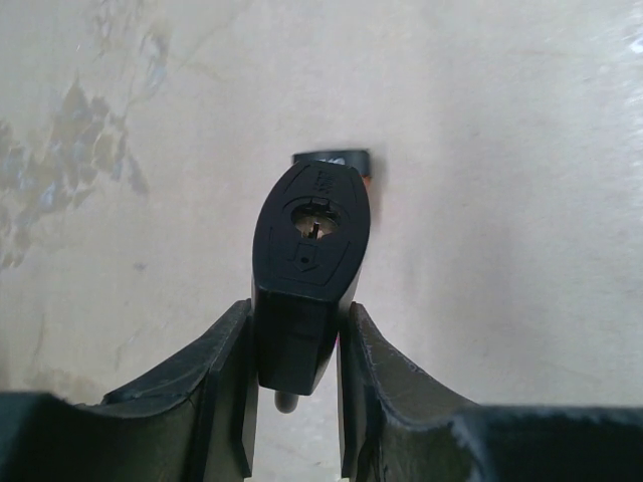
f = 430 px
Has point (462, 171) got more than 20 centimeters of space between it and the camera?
Yep
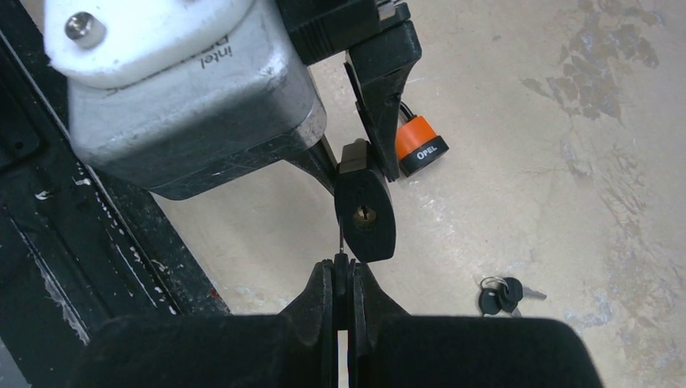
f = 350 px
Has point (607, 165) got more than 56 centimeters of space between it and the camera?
Nope
